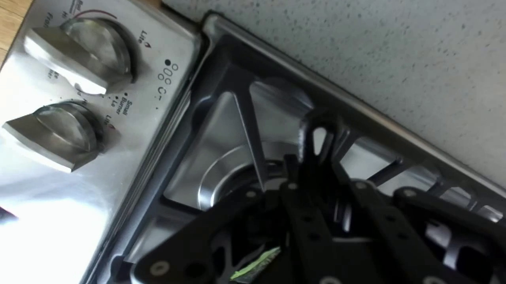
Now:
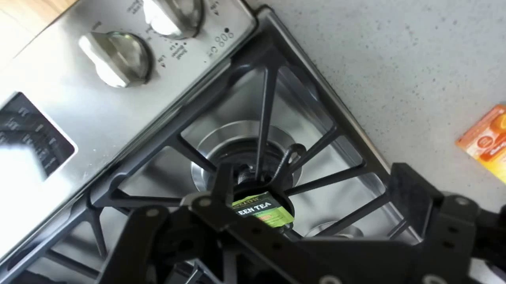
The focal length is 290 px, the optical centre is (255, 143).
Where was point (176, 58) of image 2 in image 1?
[122, 114]
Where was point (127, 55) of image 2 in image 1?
[63, 132]
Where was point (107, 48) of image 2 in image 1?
[35, 133]
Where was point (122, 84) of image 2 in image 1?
[68, 169]
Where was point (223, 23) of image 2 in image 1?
[159, 55]
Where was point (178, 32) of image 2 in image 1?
[103, 90]
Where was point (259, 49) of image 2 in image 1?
[217, 73]
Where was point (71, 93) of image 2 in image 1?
[32, 185]
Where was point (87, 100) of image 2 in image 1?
[52, 187]
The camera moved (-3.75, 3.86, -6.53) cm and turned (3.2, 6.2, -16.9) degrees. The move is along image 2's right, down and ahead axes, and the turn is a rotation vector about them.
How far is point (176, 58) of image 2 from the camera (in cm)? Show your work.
Same point in image 1: (122, 114)
Lens distortion: small
With the camera's turn undone = (122, 114) rotated by (-3.2, -6.2, 16.9) degrees = (96, 85)
Disparity in x = 96 - 176 = -80 px
Pixels from centre = 96 - 255 = -159 px
Depth = (focal length * move right - pixels from centre * move ahead) / disparity = (290 * (-3.75) - (-159) * (-6.53)) / (-80) = (-1087.5 - 1038.27) / (-80) = -2125.77 / (-80) = 26.6 cm
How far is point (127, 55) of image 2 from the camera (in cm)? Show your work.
Same point in image 1: (63, 132)
Lens distortion: small
With the camera's turn undone = (63, 132) rotated by (-3.2, -6.2, 16.9) degrees = (26, 83)
Disparity in x = 26 - 127 = -101 px
Pixels from centre = 26 - 255 = -229 px
Depth = (focal length * move right - pixels from centre * move ahead) / disparity = (290 * (-3.75) - (-229) * (-6.53)) / (-101) = (-1087.5 - 1495.37) / (-101) = -2582.87 / (-101) = 25.6 cm
